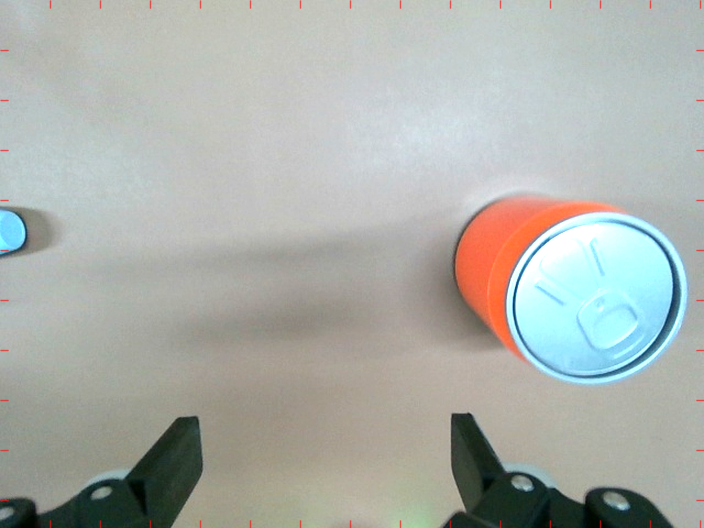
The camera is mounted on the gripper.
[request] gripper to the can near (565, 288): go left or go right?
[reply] right
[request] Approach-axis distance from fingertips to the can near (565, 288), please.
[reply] about 235mm
